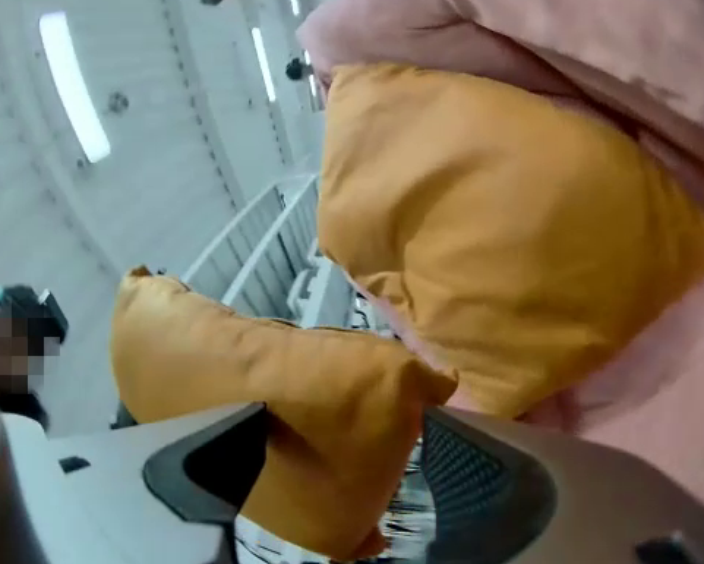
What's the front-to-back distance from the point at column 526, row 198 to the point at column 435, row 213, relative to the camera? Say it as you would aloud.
Seven centimetres.

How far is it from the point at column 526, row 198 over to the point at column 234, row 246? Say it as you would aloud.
One hundred seventy-four centimetres.

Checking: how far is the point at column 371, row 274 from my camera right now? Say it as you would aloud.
Thirty-five centimetres.

